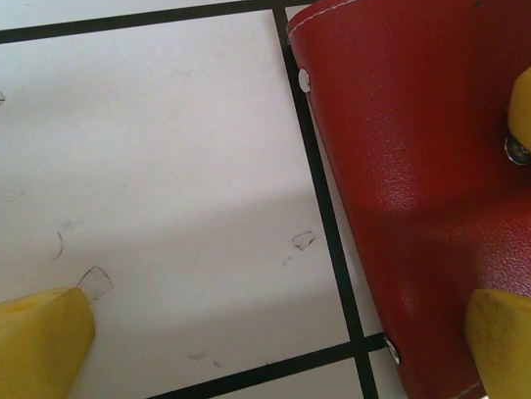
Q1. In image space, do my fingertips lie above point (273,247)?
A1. No.

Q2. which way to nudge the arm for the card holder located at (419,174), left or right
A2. Right.

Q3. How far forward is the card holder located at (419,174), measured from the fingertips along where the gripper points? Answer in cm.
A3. 1.9 cm.

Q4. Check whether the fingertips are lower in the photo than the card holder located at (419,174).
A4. Yes.

